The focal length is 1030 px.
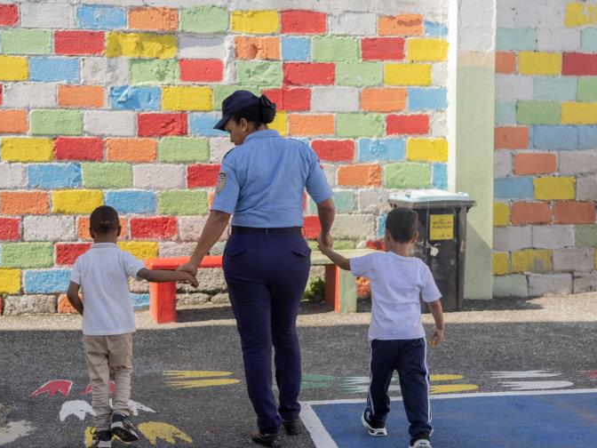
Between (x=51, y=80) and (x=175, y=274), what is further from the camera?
(x=51, y=80)

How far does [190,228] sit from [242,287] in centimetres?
436

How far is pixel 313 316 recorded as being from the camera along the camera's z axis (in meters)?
9.56

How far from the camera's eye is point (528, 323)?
925cm

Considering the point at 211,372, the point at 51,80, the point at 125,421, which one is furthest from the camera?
the point at 51,80

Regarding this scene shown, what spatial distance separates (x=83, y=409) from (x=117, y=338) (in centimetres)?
102

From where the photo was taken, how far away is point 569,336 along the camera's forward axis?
865 centimetres

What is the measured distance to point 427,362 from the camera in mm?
7659

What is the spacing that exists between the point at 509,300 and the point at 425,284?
5.26 meters

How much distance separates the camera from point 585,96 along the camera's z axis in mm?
10647

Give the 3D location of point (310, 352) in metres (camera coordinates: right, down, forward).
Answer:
(0.09, 1.01, 8.08)

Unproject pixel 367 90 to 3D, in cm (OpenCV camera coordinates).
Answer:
(67, -130, 1005)

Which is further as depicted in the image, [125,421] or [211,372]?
[211,372]

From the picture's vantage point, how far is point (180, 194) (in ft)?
31.8

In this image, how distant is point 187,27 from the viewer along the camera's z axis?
31.5ft

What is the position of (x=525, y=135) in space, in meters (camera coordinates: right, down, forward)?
(2.30, -0.90, 10.50)

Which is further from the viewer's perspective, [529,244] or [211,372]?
[529,244]

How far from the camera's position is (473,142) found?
10.2m

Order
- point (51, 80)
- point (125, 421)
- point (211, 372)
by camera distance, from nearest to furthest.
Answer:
point (125, 421)
point (211, 372)
point (51, 80)

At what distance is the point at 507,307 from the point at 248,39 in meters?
3.60

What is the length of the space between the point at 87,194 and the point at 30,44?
4.77 feet

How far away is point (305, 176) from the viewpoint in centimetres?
566

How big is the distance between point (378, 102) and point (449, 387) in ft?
12.9
